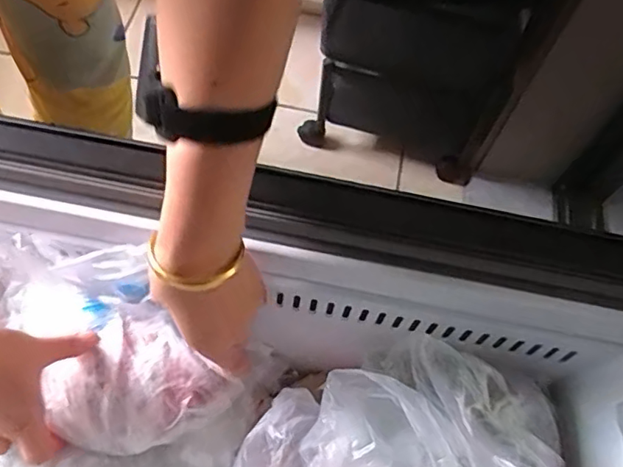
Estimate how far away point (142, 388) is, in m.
0.453
